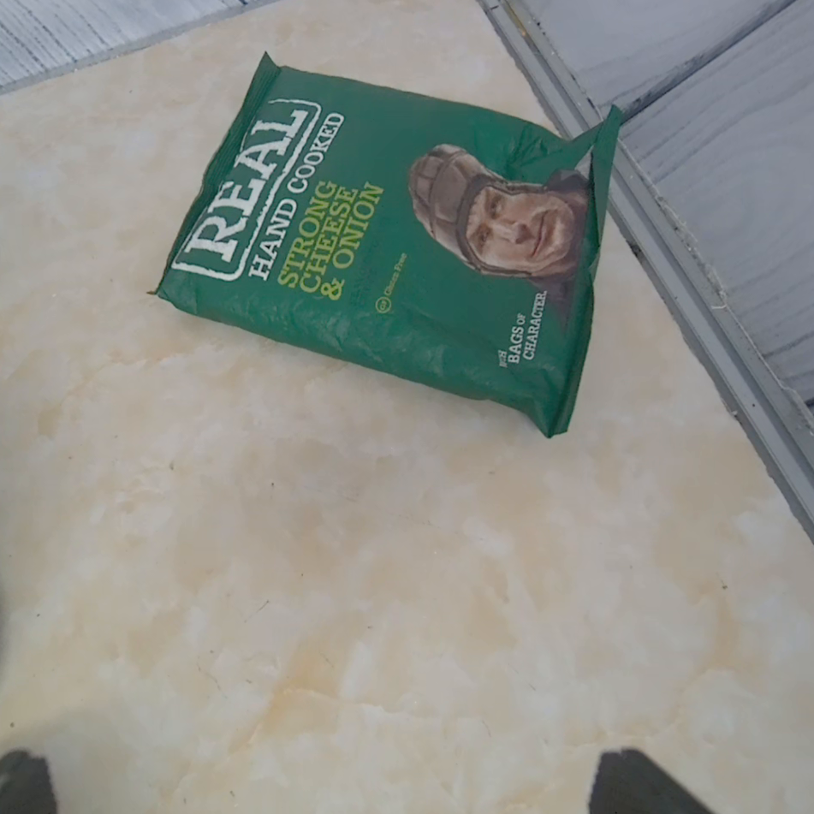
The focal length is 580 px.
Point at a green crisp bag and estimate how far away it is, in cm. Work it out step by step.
Position in the image: (390, 234)
Edges: (218, 148), (593, 276)
Apparent span = √((593 - 218)² + (276 - 148)²) = 396 px
Physical span ≈ 24.3 cm
Depth = focal length · physical span / apparent span = 580 · 24.3 / 396 = 35.6 cm
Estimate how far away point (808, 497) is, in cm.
30.9
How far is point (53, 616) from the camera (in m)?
0.29
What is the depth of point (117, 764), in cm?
26.5
